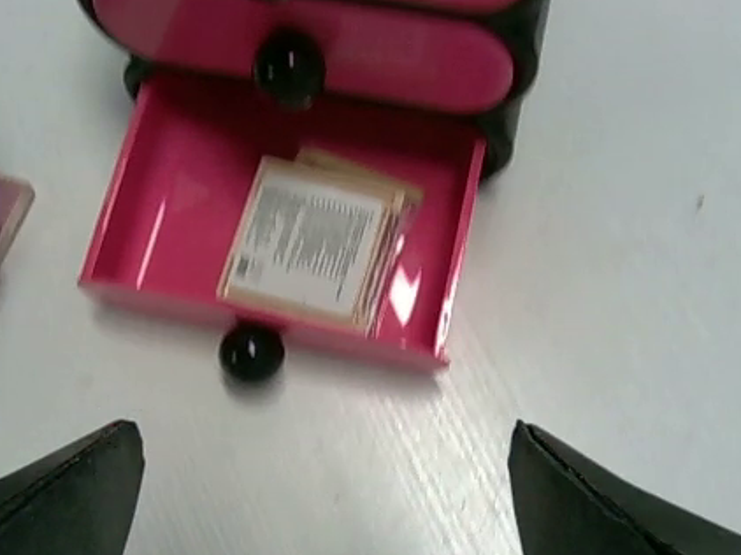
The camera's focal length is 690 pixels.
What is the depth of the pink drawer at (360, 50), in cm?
29.4
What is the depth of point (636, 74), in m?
0.38
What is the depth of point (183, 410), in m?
0.34
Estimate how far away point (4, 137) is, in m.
0.39
